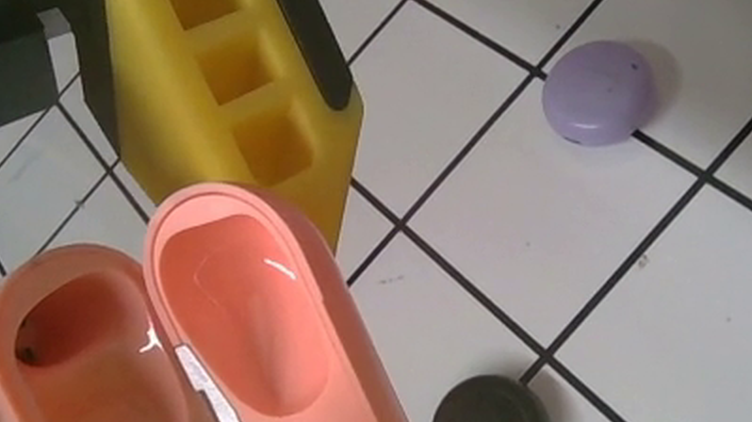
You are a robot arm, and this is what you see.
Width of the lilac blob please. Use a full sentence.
The real width of the lilac blob is roughly 48 millimeters.

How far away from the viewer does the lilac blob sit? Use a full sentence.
The lilac blob appears at a camera distance of 322 millimeters.

